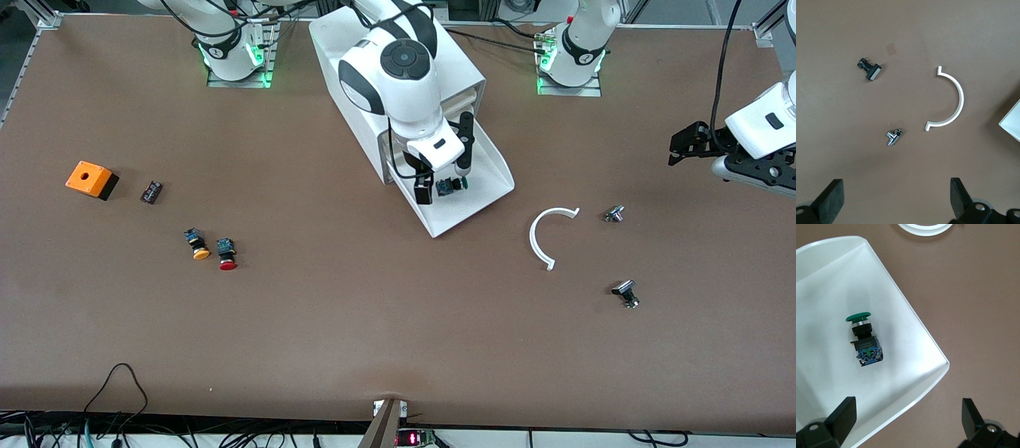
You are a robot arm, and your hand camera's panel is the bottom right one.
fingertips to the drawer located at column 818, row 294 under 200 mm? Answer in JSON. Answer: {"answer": false}
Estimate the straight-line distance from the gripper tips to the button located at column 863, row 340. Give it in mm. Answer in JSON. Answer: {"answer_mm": 154}
